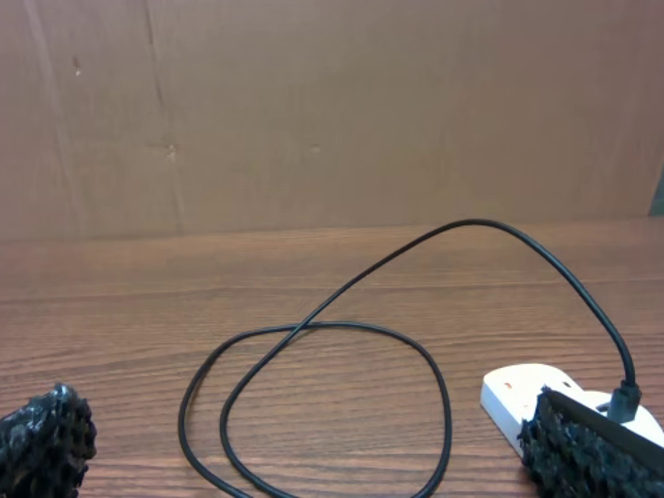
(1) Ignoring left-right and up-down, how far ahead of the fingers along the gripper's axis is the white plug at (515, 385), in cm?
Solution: 18.2 cm
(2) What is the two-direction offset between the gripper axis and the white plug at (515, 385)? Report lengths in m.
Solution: 0.143 m right, then 0.154 m down
